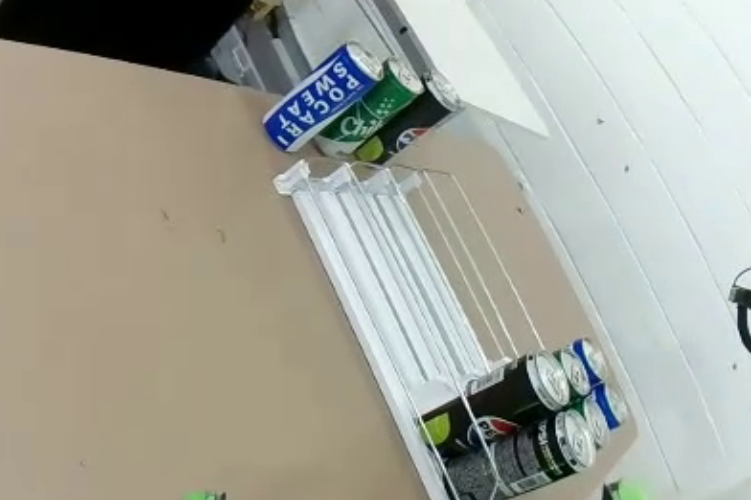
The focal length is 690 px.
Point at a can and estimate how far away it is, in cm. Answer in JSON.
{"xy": [353, 71], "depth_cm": 65.3}
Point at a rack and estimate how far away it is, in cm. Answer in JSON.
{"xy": [403, 259], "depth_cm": 78.5}
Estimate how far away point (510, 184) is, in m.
1.208
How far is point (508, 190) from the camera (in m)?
1.182
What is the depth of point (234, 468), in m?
0.486
